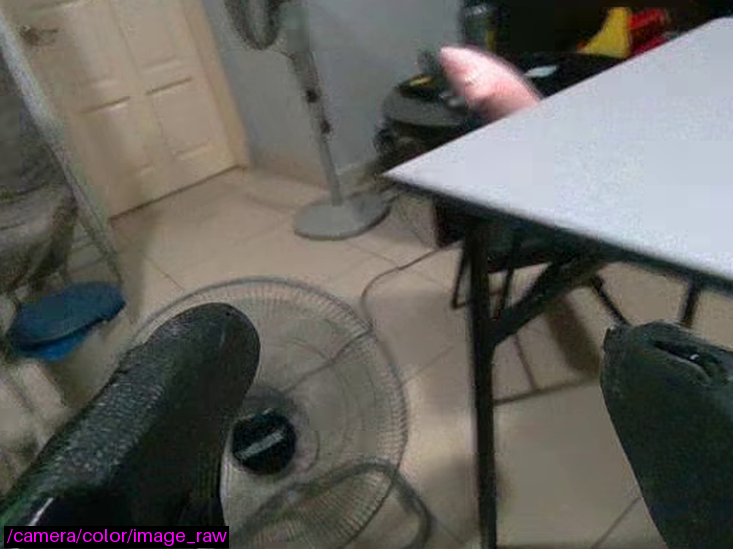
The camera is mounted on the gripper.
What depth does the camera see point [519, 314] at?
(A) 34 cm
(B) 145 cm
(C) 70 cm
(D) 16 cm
(C) 70 cm

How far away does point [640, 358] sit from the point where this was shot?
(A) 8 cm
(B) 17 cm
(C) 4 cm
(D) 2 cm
(A) 8 cm

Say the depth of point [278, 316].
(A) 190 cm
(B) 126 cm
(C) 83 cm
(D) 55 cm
(C) 83 cm

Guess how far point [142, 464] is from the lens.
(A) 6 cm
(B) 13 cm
(A) 6 cm

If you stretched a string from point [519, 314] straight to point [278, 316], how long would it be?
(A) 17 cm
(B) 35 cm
(B) 35 cm

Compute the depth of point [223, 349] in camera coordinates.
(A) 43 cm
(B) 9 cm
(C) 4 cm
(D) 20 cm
(B) 9 cm

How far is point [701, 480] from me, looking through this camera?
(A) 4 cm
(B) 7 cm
(B) 7 cm

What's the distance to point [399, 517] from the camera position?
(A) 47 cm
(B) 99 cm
(B) 99 cm

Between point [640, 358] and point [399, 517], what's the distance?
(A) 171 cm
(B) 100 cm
(B) 100 cm

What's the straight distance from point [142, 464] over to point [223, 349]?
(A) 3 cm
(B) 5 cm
(A) 3 cm

